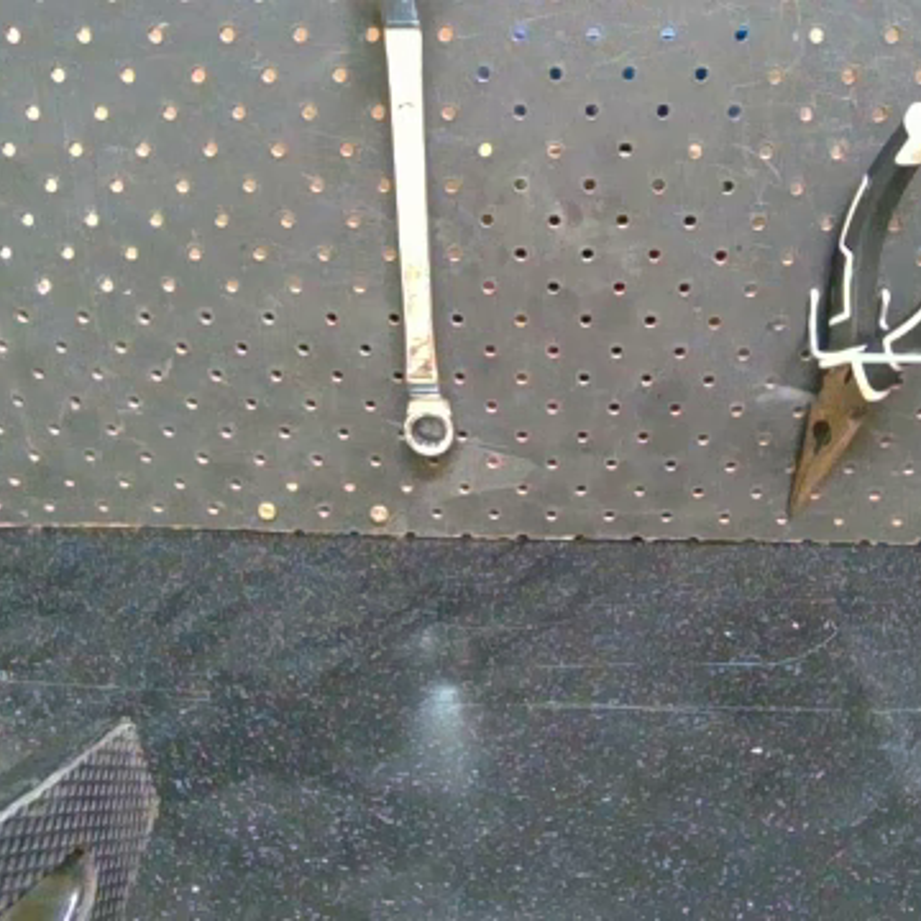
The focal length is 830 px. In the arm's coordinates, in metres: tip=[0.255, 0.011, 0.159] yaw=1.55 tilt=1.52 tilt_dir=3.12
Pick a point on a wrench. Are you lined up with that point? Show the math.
Wrench: at (410, 231)
Spot straight below the gripper: below the image
Error right in the image ≈ -0.059 m
Error up in the image ≈ 0.247 m
Image right, in the arm's axes = (cos(yaw), sin(yaw)) = (cos(1.55), sin(1.55)) = (0.021, 1.000)
Image up, in the arm's axes = (-sin(yaw), cos(yaw)) = (-1.000, 0.021)
Move = error right × image right + error up × image up = -0.059 × (0.021, 1.000) + 0.247 × (-1.000, 0.021) = (-0.248, -0.054) m
Target = tip + move = (0.255, 0.011) + (-0.248, -0.054) = (0.007, -0.043) m
Distance to move = √((-0.248)² + (-0.054)²) = 0.254 m
Lined up (within 0.02 m)? 0.254 ≥ 0.02, so no
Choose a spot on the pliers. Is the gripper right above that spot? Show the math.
Pliers: at (853, 275)
Spot straight below the gripper: below the image
Error right in the image ≈ 0.111 m
Error up in the image ≈ 0.253 m
Image right, in the arm's axes = (cos(yaw), sin(yaw)) = (cos(1.55), sin(1.55)) = (0.021, 1.000)
Image up, in the arm's axes = (-sin(yaw), cos(yaw)) = (-1.000, 0.021)
Move = error right × image right + error up × image up = 0.111 × (0.021, 1.000) + 0.253 × (-1.000, 0.021) = (-0.251, 0.116) m
Target = tip + move = (0.255, 0.011) + (-0.251, 0.116) = (0.004, 0.127) m
Distance to move = √((-0.251)² + 0.116²) = 0.277 m
Lined up (within 0.02 m)? 0.277 ≥ 0.02, so no
